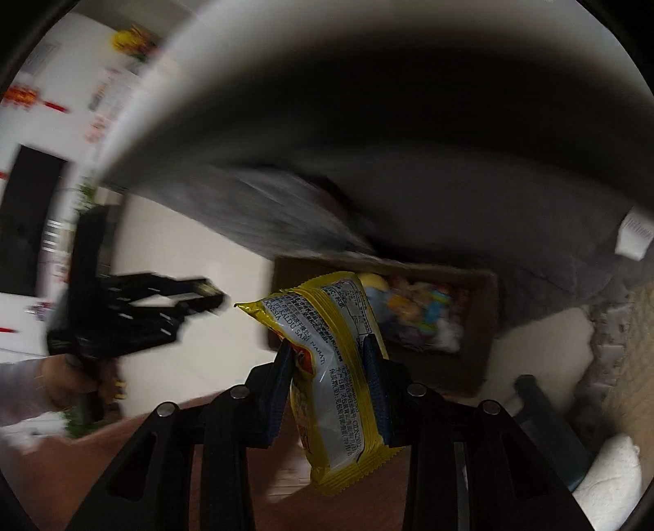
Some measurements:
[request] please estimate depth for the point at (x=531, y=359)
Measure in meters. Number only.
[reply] 0.50
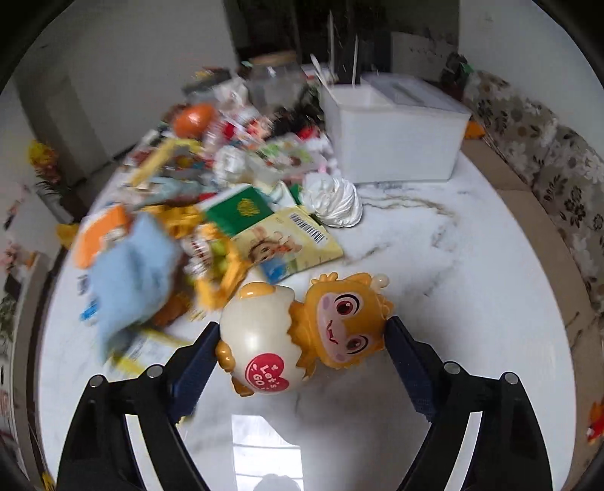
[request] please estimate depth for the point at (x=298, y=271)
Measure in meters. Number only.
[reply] 0.21
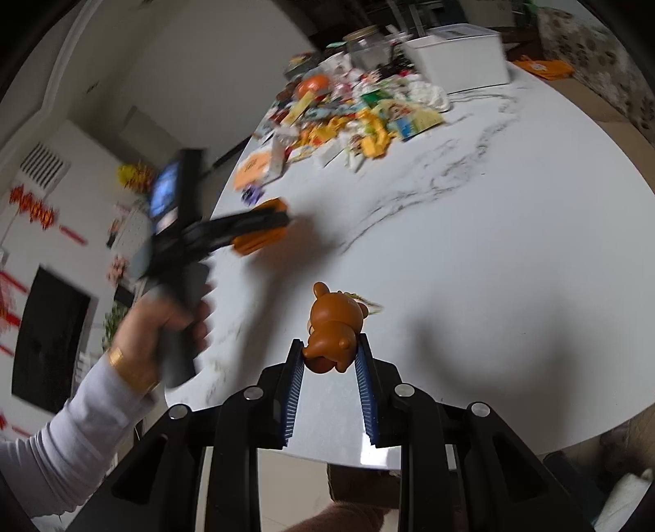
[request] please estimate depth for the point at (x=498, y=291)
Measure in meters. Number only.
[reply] 0.17
